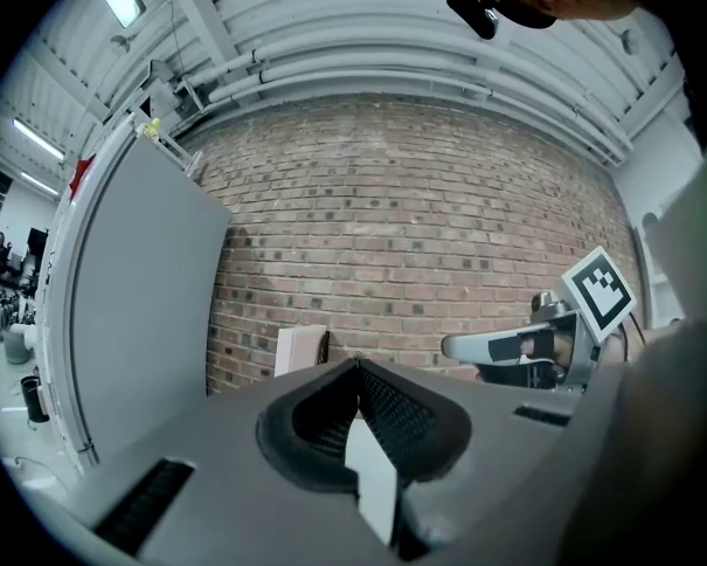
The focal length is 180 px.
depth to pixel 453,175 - 66.5 centimeters
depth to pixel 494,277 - 58.6 centimeters
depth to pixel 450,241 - 62.2 centimeters
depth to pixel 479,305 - 57.7 centimeters
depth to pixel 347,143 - 74.0 centimeters
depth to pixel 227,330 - 63.9 centimeters
